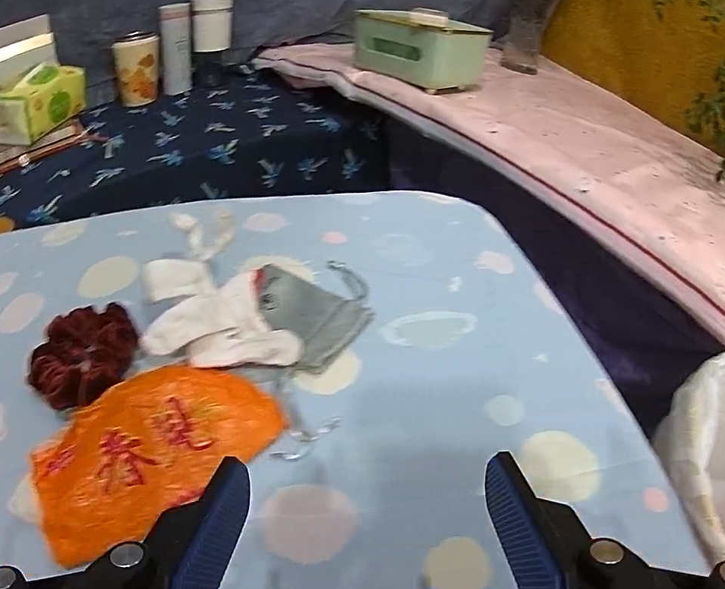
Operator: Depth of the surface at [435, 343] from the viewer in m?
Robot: ~0.318 meters
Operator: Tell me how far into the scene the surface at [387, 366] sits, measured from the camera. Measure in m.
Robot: ~0.298 meters
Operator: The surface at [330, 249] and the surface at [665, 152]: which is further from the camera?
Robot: The surface at [665, 152]
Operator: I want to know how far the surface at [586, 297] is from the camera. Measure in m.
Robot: ~0.649 meters
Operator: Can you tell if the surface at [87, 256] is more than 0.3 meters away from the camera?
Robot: Yep
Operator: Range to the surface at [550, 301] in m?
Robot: ~0.372 meters
